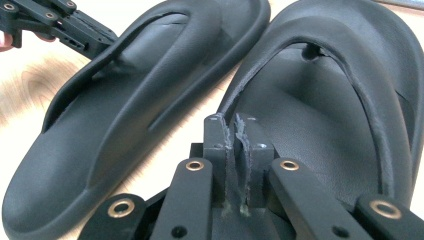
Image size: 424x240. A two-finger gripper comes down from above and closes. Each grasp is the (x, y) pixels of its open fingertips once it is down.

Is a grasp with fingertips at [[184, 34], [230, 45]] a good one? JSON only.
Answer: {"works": false, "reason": "off_balance"}

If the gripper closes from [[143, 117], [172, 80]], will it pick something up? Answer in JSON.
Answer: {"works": false, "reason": "too_narrow"}

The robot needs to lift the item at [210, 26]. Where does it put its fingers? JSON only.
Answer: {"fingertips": [[151, 67], [188, 109]]}

